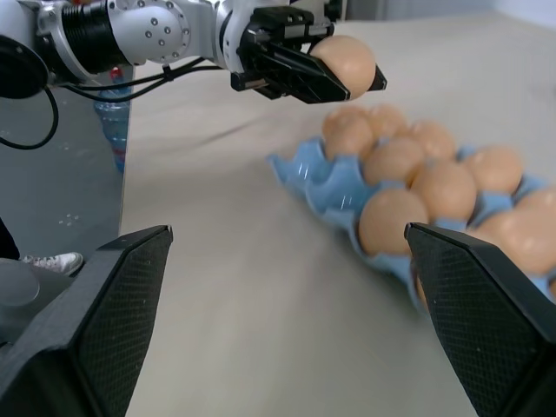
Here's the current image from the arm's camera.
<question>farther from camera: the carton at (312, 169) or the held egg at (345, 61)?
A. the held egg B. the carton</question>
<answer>B</answer>
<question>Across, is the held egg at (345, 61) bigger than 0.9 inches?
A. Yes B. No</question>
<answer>A</answer>
